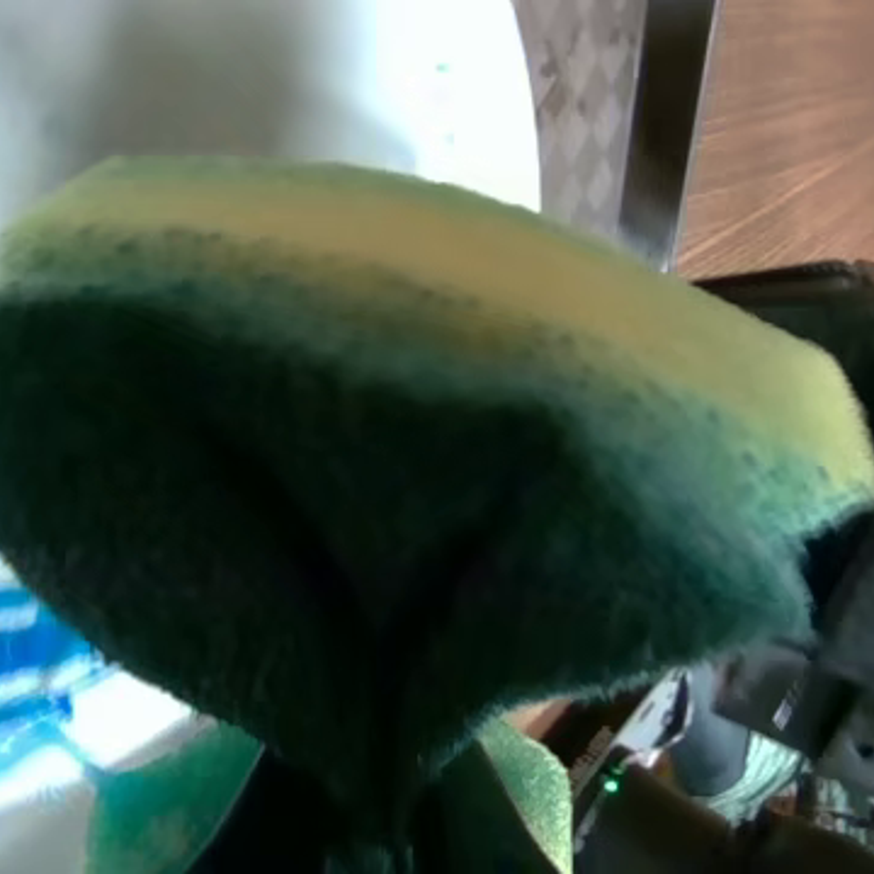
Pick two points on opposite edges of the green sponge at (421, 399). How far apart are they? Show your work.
Real size ≈ 5.1 cm
Endpoints: (232, 723), (530, 214)
Size in pixels = √((530 − 232)² + (723 − 214)²) = 590 px
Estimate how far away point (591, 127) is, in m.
0.21
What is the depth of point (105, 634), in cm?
6.8
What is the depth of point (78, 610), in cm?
6.8
